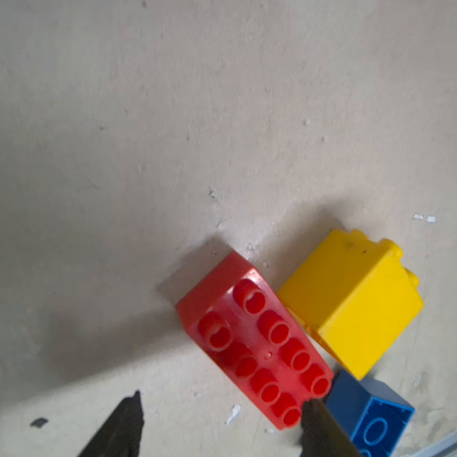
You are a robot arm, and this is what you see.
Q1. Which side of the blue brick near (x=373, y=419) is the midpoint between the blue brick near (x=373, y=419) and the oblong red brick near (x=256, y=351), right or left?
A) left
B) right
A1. A) left

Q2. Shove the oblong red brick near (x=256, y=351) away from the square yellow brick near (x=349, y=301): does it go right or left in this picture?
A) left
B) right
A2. A) left

